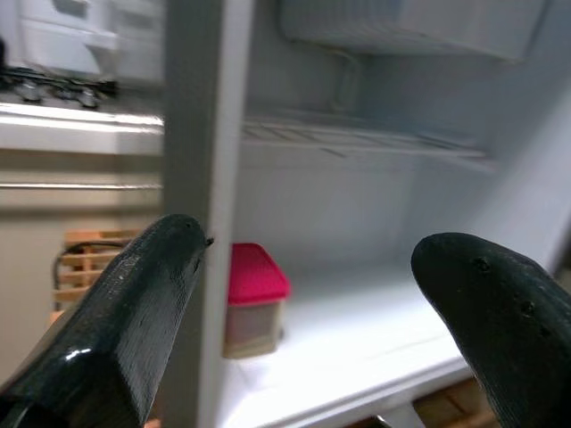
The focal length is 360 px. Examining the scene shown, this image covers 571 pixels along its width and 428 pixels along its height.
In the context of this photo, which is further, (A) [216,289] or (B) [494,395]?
(A) [216,289]

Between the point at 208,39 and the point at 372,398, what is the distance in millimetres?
319

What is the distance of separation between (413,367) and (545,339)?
333 millimetres

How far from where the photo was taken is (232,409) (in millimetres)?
277

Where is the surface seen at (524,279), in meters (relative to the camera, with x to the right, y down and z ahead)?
(0.046, 0.013, 0.067)

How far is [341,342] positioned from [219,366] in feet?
0.590

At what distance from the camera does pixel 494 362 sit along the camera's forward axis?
2.88 inches

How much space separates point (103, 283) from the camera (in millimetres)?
64

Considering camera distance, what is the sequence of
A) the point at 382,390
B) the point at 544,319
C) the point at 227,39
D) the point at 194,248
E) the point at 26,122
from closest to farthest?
the point at 544,319 → the point at 194,248 → the point at 227,39 → the point at 382,390 → the point at 26,122

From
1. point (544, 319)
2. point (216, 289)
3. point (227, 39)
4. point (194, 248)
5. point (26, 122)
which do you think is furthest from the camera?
point (26, 122)

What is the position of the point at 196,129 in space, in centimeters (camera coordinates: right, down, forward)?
(-4.3, -4.0, 17.5)

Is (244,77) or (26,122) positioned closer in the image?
(244,77)

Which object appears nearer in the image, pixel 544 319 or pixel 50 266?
pixel 544 319

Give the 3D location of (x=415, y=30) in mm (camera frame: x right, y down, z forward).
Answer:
(119, -162, 316)

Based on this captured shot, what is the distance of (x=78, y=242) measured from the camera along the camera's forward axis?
0.547 meters

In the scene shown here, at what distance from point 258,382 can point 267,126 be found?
237 millimetres

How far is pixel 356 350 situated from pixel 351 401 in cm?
5.8

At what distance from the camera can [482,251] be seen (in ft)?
0.252

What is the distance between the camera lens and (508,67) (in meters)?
0.397

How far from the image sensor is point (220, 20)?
5.97 inches

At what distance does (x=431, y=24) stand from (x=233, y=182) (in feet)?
0.861

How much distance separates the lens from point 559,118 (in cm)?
36.2

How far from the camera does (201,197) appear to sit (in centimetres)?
18.1
